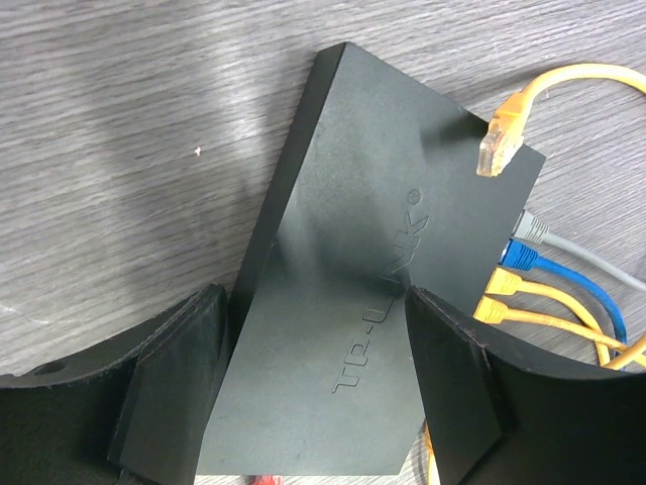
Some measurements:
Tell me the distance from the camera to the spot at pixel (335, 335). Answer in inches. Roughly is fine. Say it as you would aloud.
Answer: six inches
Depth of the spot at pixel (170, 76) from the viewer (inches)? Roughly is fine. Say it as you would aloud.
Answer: five inches
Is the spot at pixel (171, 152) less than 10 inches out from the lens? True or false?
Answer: true
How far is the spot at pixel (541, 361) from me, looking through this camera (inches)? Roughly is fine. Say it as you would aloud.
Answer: three inches
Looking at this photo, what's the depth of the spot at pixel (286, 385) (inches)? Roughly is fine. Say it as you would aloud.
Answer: six inches
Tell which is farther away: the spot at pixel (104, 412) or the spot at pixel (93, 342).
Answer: the spot at pixel (93, 342)
